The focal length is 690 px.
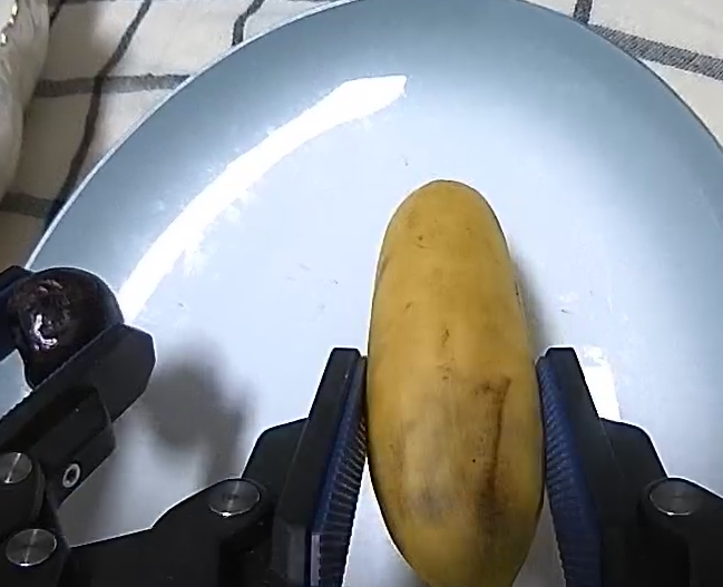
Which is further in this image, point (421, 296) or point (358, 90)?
point (358, 90)

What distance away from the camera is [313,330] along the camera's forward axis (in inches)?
7.38

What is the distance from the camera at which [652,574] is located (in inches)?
2.81

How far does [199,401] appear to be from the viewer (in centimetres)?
18.9

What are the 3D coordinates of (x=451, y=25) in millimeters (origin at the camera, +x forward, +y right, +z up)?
(192, 26, 80)

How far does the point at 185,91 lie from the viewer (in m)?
0.209

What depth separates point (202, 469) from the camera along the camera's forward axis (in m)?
0.181

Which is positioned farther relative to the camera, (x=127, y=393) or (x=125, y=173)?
(x=125, y=173)

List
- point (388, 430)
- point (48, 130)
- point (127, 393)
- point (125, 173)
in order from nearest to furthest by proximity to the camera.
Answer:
point (388, 430)
point (127, 393)
point (125, 173)
point (48, 130)

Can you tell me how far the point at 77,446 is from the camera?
0.400 feet

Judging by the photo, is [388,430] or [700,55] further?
[700,55]

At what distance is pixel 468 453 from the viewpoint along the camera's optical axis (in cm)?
10.2

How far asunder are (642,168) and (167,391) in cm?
14.4

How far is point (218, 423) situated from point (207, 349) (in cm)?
2.2

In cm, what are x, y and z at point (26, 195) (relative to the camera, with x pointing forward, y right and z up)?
(24.6, -13.3, 3.4)

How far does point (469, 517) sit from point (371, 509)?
0.239 ft

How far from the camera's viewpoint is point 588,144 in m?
0.174

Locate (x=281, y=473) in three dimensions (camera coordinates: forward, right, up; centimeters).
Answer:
(9.5, -1.2, -2.6)

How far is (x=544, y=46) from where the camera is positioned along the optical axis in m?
0.179

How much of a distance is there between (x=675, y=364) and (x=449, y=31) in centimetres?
11.6

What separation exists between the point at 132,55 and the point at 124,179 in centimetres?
8.1

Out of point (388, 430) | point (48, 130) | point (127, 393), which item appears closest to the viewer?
point (388, 430)

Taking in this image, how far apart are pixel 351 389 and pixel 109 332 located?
60 mm
